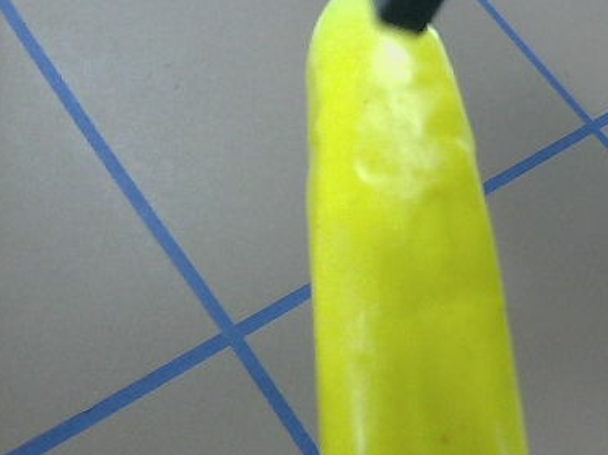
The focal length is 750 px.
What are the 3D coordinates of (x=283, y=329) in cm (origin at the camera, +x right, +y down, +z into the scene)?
(-1.3, 6.7, 50.7)

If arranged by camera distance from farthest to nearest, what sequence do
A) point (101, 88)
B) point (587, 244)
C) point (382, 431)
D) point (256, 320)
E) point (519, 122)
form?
point (519, 122)
point (587, 244)
point (101, 88)
point (256, 320)
point (382, 431)

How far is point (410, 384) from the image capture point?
13.4 centimetres

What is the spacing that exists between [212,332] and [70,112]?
18.8 centimetres

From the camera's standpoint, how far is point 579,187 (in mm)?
636

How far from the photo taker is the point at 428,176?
0.492ft

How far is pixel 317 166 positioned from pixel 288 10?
515 mm

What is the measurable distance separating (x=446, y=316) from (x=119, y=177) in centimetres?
42.4

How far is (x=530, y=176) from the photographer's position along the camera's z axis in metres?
0.63

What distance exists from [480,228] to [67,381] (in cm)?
36.7

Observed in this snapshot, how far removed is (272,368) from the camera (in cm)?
49.2

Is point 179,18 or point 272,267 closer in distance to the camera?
point 272,267

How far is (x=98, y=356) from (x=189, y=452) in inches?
3.13

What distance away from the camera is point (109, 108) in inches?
21.89

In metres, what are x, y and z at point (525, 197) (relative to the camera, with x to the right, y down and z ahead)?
(0.185, -0.025, 0.615)

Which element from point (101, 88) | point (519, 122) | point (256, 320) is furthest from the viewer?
point (519, 122)

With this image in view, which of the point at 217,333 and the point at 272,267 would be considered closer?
the point at 217,333

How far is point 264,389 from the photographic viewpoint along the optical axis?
48.5 cm

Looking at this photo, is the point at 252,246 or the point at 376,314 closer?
the point at 376,314

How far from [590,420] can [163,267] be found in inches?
12.57

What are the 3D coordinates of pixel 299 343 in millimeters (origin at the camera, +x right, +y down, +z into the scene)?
(-2, 77, 505)

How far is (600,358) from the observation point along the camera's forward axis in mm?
558

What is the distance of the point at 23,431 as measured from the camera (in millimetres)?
441
